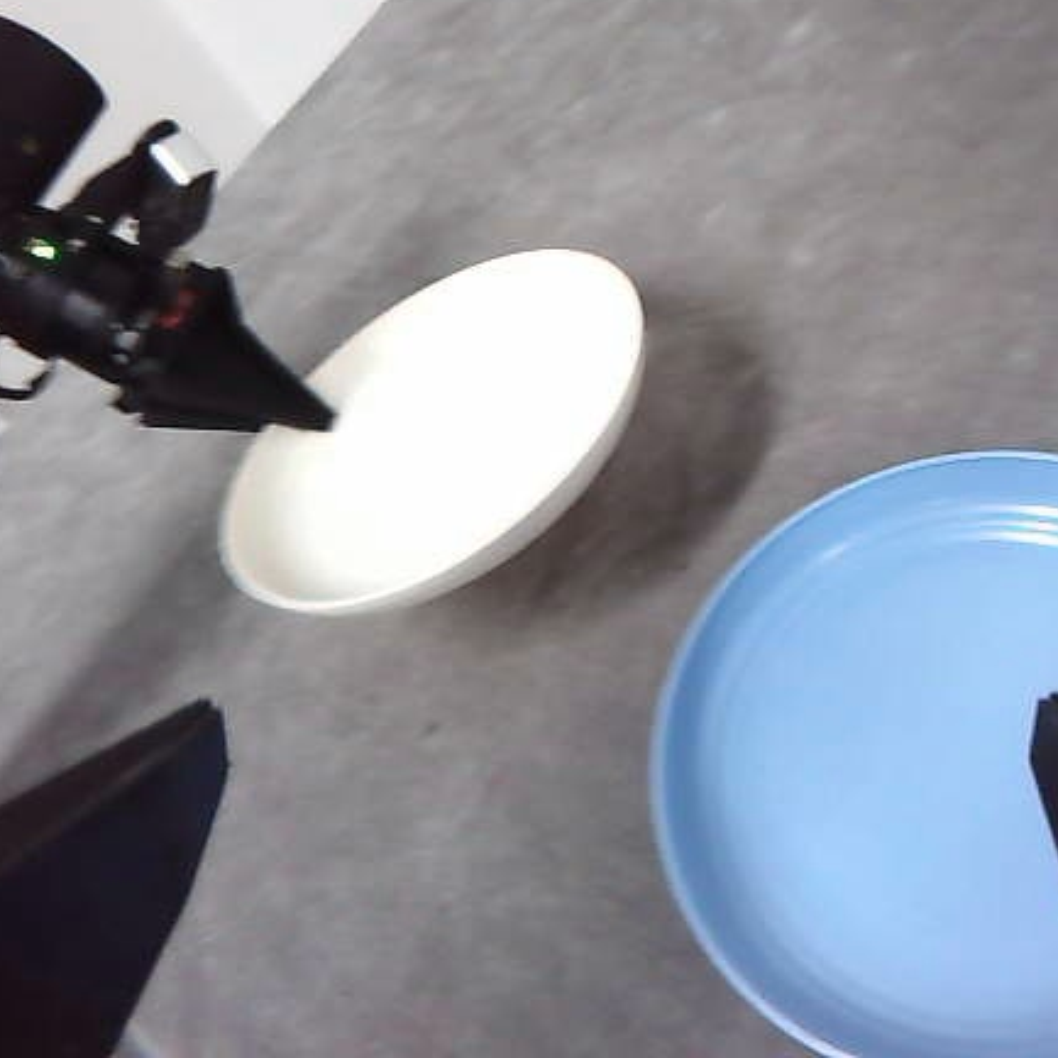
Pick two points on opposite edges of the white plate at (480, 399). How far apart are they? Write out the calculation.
Real size ≈ 19.5 cm
Opposite edges: (237, 584), (637, 299)
Apparent size = sqrt((637 - 237)^2 + (584 - 299)^2) = 491 px
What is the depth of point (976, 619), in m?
0.366
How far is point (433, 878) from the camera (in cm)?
40.6
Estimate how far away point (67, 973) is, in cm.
9.5
